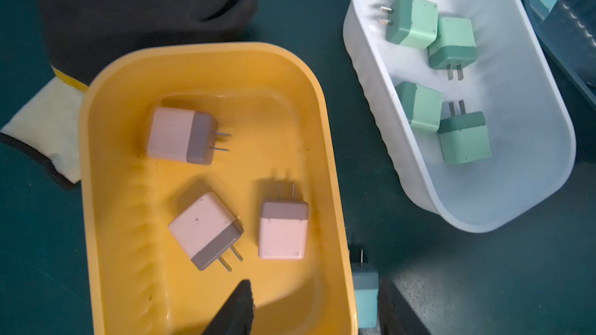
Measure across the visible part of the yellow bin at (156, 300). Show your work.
True span ≈ 16.0 cm
Edges: (84, 210), (338, 189)
Span in pixels = sqrt((338 - 84)^2 + (210 - 189)^2) = 255 px
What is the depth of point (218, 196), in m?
0.223
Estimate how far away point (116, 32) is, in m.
0.201
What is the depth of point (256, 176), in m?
0.231
